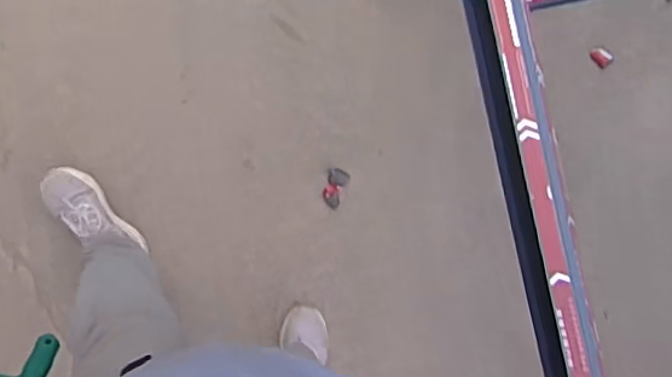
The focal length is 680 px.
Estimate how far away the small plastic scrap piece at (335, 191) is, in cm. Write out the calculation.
Edge pixels: (343, 169), (327, 205)
Physical size: about 8.8 cm
Apparent size = sqrt((343 - 327)^2 + (205 - 169)^2) = 39 px
Distance from the camera = focal length * physical size / apparent size = 680 * 8.8 / 39 = 153.4 cm
